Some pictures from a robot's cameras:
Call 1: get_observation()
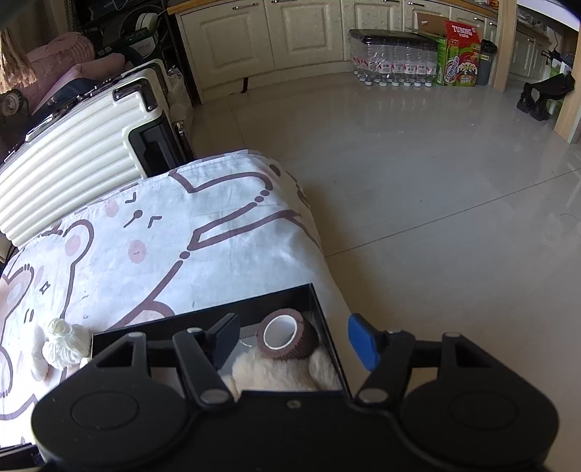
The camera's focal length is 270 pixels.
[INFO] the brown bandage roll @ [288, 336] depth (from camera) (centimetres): 19.4
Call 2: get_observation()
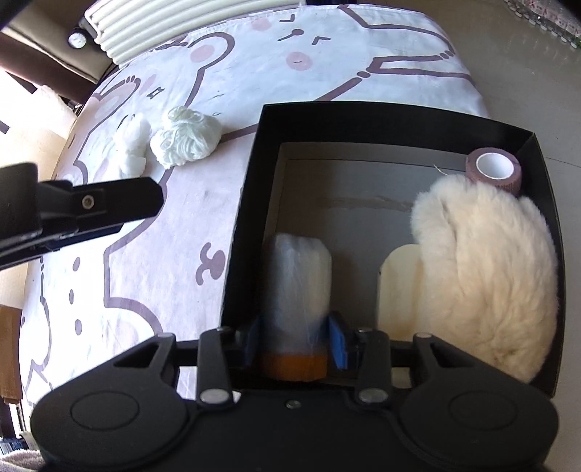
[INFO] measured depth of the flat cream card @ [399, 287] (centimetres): 15.9
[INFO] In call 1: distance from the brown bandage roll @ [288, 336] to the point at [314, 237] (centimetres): 18.6
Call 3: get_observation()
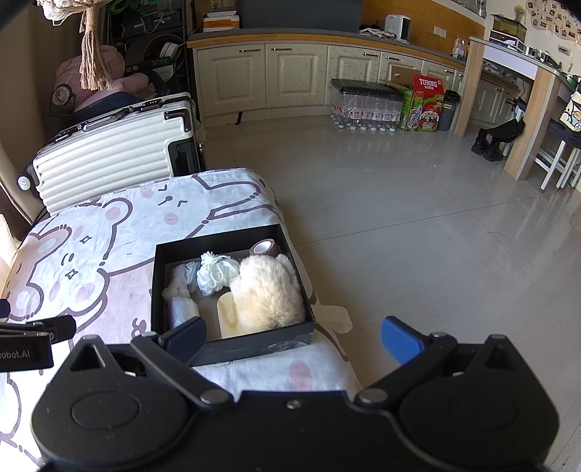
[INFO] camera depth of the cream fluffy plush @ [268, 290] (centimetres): 32.0
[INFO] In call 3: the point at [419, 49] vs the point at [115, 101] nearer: point at [115, 101]
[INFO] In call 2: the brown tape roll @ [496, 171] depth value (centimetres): 14.2
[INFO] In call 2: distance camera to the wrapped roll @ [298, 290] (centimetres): 13.4
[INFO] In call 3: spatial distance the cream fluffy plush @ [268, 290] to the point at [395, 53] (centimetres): 170.2
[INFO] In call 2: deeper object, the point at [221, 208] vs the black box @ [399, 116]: point at [221, 208]
